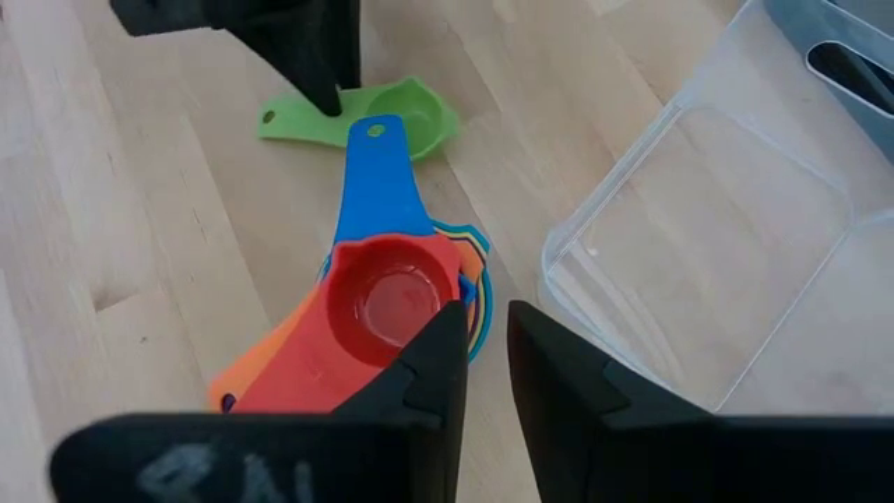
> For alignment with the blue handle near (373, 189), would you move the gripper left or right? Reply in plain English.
With respect to the fingers, the blue handle near (373, 189) is located on the left.
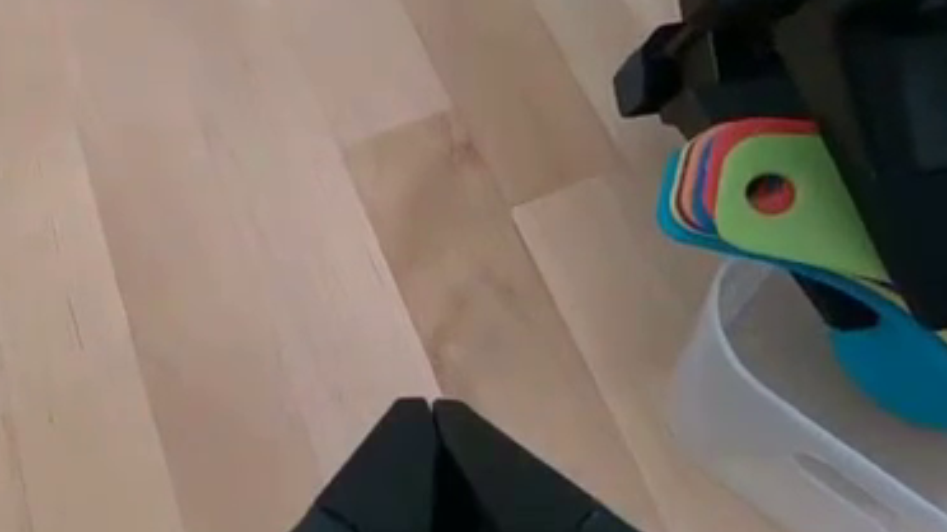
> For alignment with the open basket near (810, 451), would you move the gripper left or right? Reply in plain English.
With respect to the fingers, the open basket near (810, 451) is located on the right.
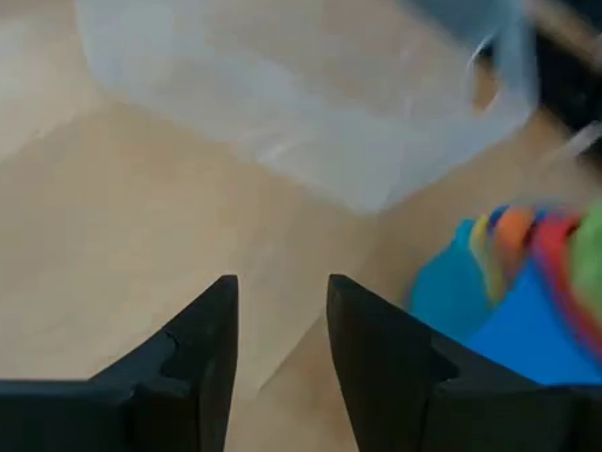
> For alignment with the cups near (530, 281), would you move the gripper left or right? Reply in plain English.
With respect to the fingers, the cups near (530, 281) is located on the right.
